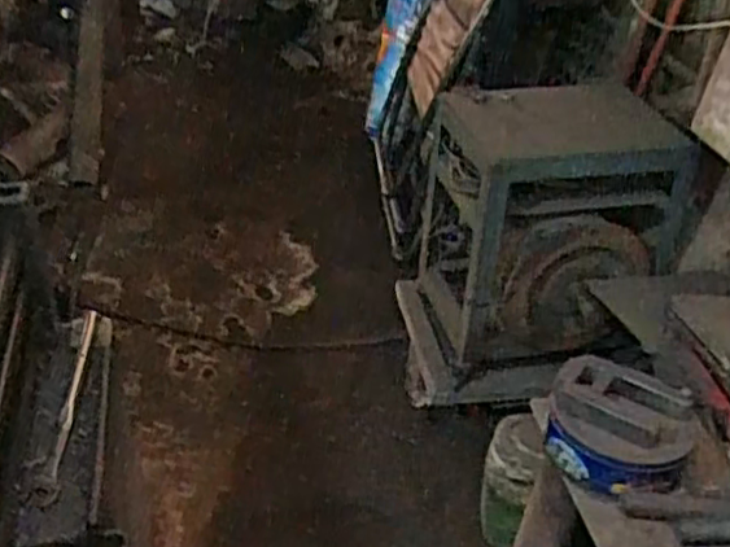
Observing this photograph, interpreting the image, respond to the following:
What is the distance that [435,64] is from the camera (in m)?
2.237

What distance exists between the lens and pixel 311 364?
6.629ft

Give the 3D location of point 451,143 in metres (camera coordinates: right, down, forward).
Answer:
(0.167, -0.251, 1.612)

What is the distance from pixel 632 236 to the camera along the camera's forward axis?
5.584 feet

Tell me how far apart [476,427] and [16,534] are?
3.250ft

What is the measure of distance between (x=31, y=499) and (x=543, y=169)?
39.85 inches

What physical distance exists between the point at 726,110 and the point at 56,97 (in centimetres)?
206.2

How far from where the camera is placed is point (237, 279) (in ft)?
7.335

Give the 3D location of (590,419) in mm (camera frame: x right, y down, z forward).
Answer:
(293, 190, 1098)

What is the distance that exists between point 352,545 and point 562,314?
0.622m

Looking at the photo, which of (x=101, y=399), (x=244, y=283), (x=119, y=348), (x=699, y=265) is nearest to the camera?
(x=101, y=399)

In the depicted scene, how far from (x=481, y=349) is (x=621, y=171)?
1.516 ft

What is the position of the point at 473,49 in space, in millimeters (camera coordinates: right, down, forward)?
(287, -591, 2219)

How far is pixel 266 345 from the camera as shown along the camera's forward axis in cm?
210.8

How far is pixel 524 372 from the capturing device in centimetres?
178.4

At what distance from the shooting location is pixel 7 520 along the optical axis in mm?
984

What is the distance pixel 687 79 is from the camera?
1621mm

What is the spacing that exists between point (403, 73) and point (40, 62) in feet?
3.916

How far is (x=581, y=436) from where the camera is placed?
3.558ft

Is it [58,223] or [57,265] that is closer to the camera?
[57,265]

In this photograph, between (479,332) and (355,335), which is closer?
(479,332)

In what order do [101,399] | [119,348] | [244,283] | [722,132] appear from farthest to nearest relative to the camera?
[244,283] > [119,348] > [722,132] > [101,399]

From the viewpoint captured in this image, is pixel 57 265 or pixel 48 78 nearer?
pixel 57 265
